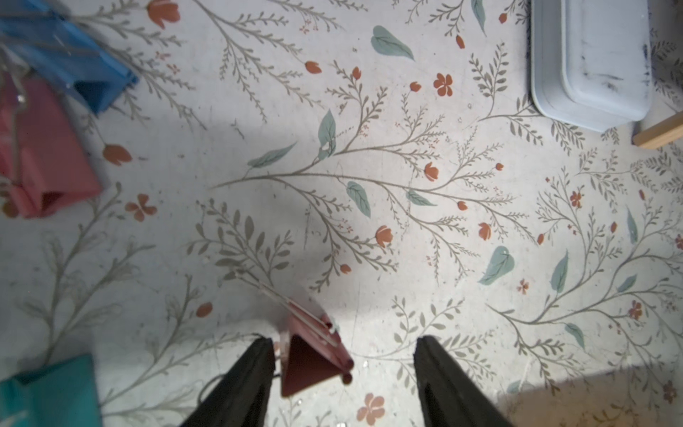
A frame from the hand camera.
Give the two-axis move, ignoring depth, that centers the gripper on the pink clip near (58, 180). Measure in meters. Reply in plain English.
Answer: Depth aside, aligning with the pink clip near (58, 180) needs a move of 0.116 metres left and 0.055 metres up.
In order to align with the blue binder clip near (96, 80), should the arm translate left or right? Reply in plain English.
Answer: To center on the blue binder clip near (96, 80), the arm must translate left.
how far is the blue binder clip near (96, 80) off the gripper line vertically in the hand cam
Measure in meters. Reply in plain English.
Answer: For the arm to point straight at the blue binder clip near (96, 80), its up/down shift in the gripper's own frame is 0.089 metres up.
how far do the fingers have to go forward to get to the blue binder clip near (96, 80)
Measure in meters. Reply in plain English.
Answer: Looking down the gripper's axis, the fingertips are behind the blue binder clip near (96, 80) by 0.056 metres.
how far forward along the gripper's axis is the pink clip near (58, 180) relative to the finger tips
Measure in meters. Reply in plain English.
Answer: Moving straight along its axis, the tool tip reaches the level of the pink clip near (58, 180) after 0.031 metres.
